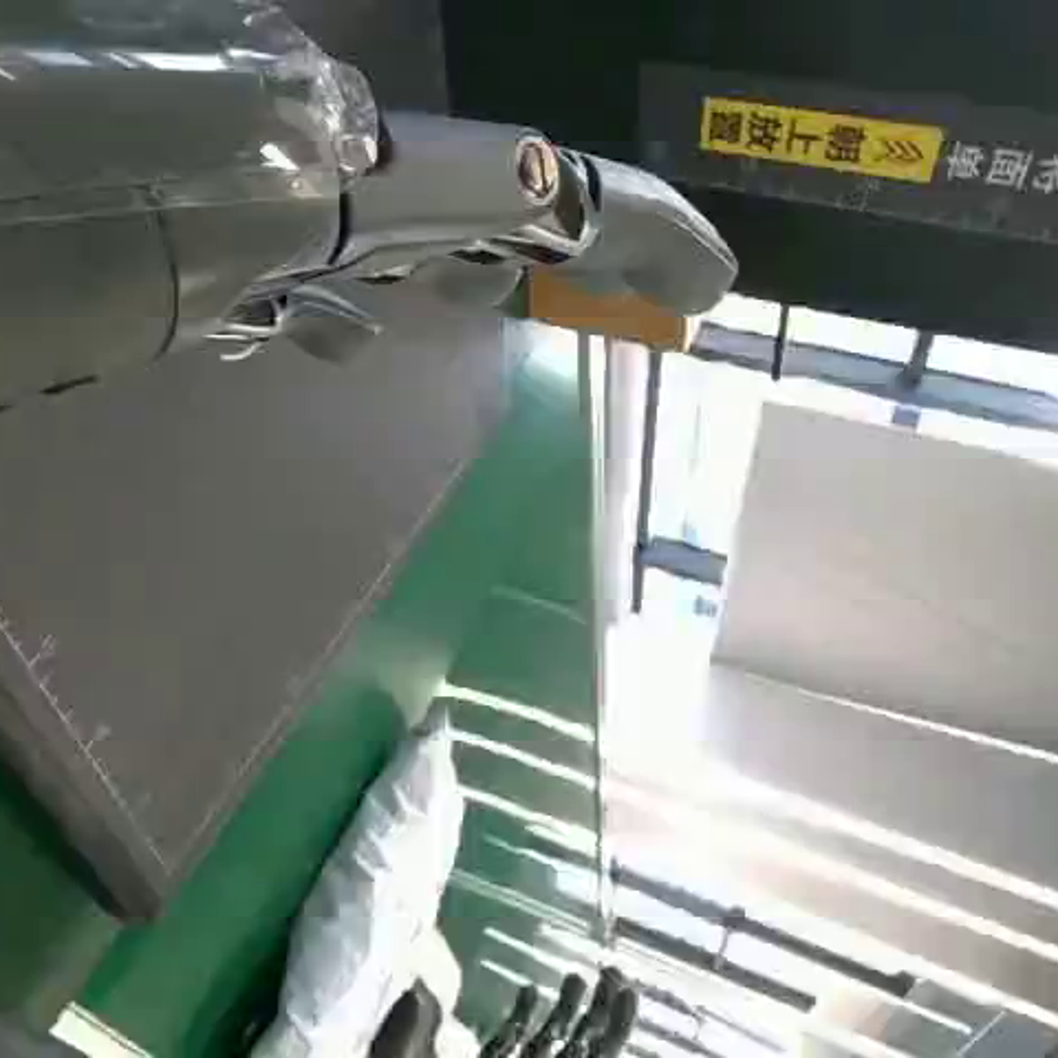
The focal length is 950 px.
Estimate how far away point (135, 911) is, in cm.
36.9
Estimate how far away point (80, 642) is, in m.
0.302
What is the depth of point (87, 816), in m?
0.327
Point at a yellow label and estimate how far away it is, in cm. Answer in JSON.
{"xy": [757, 131], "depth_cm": 36.9}
